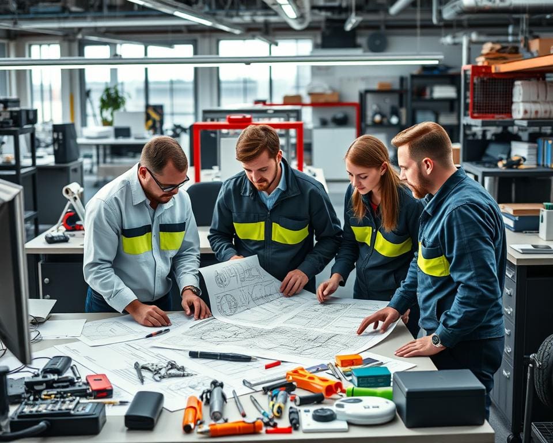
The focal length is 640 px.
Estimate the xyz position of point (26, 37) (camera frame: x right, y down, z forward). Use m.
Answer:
(-4.92, -3.62, 12.56)

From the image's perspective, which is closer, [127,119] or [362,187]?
[362,187]

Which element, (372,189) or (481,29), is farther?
(481,29)

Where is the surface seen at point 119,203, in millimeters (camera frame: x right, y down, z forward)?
(-522, -60, 2127)

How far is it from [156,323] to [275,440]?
796 millimetres

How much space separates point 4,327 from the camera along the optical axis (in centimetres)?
141

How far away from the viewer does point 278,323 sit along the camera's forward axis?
205 centimetres

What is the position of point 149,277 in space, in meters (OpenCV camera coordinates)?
(-0.44, 0.19, 2.21)

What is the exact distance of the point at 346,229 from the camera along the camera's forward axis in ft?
7.95

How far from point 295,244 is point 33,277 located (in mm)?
1680

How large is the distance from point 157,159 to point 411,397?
1123mm

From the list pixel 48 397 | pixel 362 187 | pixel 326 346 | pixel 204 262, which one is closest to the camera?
pixel 48 397

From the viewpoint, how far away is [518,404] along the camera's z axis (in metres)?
2.81

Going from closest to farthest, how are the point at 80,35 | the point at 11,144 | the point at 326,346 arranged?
the point at 326,346
the point at 11,144
the point at 80,35

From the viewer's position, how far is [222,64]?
286 cm

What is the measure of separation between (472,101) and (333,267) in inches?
90.8

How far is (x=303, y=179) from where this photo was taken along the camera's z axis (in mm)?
2465

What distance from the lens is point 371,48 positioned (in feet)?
36.8

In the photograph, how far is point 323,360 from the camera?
176 cm

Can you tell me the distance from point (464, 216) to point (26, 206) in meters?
6.02

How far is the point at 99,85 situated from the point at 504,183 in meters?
10.5

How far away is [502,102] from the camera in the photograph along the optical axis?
4211mm

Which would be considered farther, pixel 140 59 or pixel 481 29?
pixel 481 29
